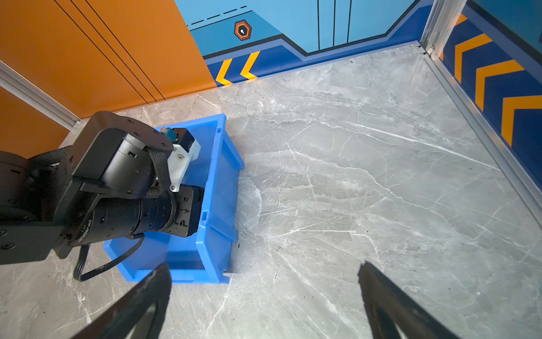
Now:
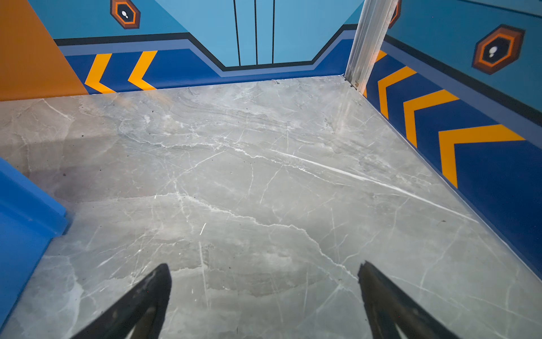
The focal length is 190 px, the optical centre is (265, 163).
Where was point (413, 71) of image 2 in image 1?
[489, 39]
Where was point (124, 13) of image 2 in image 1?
[241, 30]
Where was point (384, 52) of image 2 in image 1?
[464, 17]
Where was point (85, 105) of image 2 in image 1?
[222, 97]
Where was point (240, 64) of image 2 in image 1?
[319, 49]
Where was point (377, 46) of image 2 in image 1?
[459, 9]
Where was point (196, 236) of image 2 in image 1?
[305, 171]
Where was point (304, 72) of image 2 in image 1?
[378, 44]
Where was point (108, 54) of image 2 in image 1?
[230, 59]
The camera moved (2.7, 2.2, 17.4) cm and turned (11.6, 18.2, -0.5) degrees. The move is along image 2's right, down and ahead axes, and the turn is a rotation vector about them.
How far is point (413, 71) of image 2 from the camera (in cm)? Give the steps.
In image 1: (489, 39)
Lens distortion: small, but non-square pixels can throw off triangulation
Depth by eye ≈ 32.5 cm
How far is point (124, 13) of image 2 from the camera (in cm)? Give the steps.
In image 1: (241, 30)
Lens distortion: small, but non-square pixels can throw off triangulation
Depth by eye ≈ 32.8 cm
